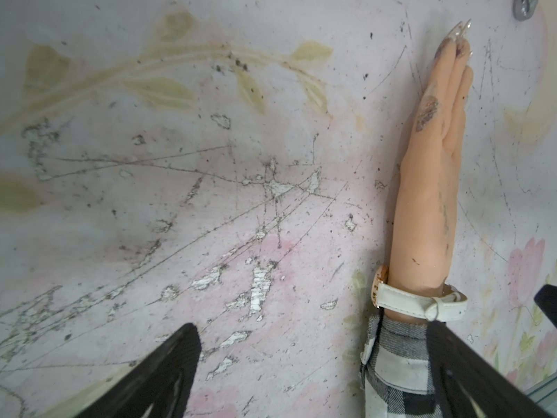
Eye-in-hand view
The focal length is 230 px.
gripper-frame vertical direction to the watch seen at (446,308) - down
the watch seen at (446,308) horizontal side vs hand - right
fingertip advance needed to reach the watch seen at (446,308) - 5.3 cm
